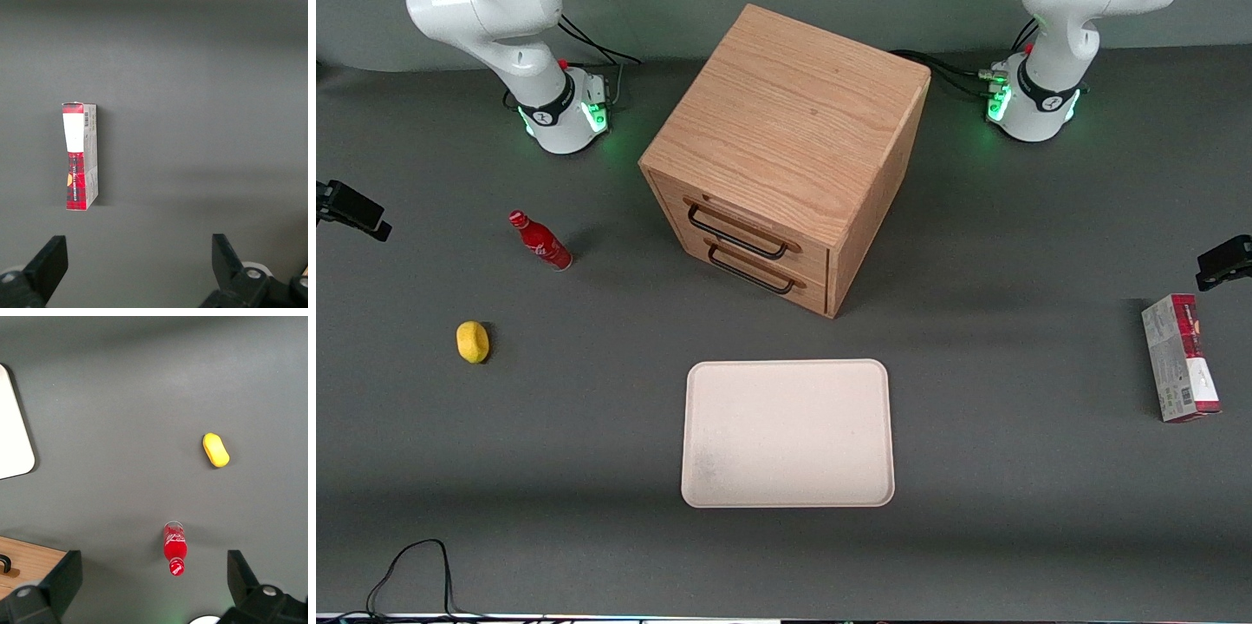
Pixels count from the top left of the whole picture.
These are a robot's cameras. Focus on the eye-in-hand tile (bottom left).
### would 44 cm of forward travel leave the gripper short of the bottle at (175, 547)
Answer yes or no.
no

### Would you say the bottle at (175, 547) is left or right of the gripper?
right

